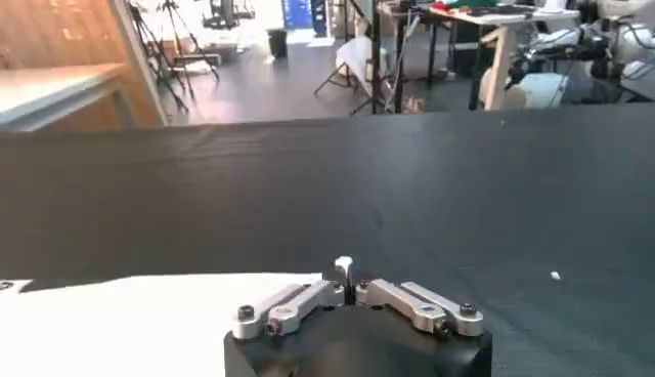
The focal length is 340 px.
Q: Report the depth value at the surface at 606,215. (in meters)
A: Its depth is about 0.277 m.
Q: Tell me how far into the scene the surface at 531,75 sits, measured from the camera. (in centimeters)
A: Approximately 252.7 cm.
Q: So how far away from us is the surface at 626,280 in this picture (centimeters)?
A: Depth: 22.3 cm.
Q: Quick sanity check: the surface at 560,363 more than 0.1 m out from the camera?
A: Yes.
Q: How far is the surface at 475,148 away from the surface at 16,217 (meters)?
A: Approximately 0.505 m.
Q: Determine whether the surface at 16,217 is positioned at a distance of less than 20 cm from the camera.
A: No.
